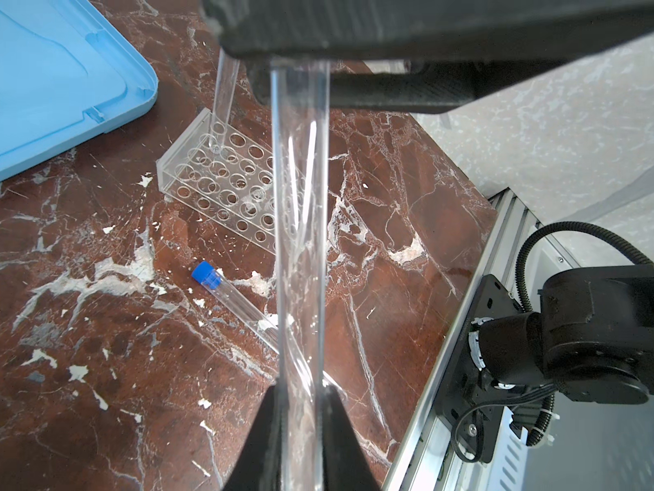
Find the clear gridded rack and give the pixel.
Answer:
(227, 187)

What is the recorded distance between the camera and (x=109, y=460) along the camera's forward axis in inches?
6.10

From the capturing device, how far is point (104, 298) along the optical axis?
18.2cm

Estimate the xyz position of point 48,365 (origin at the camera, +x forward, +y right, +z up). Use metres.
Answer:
(0.156, -0.174, -0.070)

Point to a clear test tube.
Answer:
(300, 220)

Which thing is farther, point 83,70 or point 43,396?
point 83,70

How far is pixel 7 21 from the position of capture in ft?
0.693

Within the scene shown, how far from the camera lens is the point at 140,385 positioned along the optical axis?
17.5cm

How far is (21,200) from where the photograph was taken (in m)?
0.178

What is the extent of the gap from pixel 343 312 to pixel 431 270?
0.143 metres

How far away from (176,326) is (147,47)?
0.277m

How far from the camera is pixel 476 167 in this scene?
0.539 m

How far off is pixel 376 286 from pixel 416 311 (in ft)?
0.182

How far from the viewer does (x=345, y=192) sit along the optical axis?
0.334 meters

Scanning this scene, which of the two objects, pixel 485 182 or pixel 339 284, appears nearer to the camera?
pixel 339 284

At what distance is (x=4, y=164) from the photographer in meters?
0.175

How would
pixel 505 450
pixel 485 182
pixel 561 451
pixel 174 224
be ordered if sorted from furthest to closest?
pixel 485 182
pixel 561 451
pixel 505 450
pixel 174 224

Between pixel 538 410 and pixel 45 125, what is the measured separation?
559 millimetres

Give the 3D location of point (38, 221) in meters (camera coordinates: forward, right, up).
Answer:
(0.179, -0.207, 0.016)
